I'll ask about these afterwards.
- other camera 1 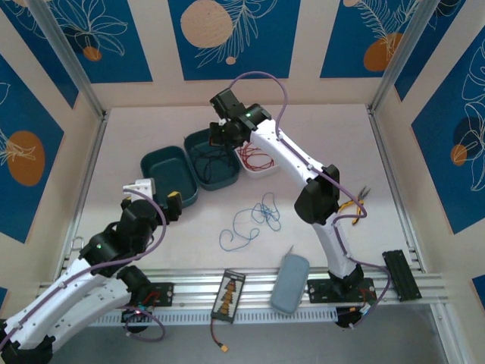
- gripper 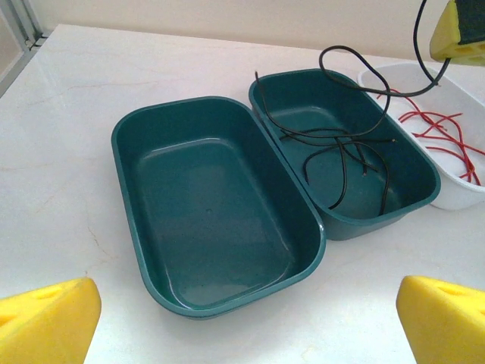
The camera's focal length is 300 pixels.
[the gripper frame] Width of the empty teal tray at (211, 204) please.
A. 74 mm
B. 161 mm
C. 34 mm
B. 161 mm
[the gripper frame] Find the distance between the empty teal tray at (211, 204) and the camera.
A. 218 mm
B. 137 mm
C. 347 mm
C. 347 mm
